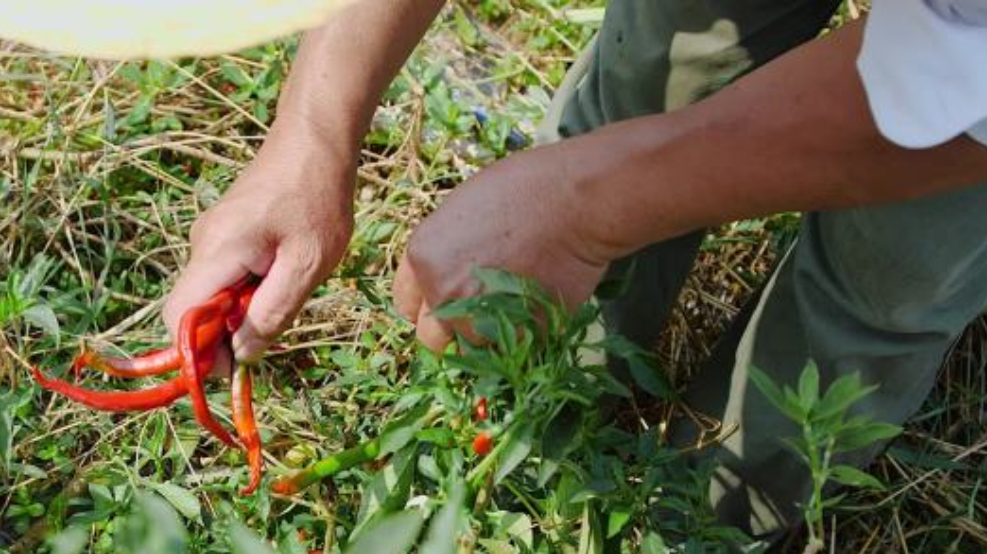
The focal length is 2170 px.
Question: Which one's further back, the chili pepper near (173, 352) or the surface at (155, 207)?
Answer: surface at (155, 207)

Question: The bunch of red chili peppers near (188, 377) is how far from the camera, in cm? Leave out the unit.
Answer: 104.5

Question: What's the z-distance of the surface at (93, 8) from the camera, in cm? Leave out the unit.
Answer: 81.3

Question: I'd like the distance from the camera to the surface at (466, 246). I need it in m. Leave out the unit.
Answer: 1.002

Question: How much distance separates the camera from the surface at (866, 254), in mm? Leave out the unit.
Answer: 1082

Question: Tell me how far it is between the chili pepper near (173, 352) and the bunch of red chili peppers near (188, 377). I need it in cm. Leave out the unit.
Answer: 3.1

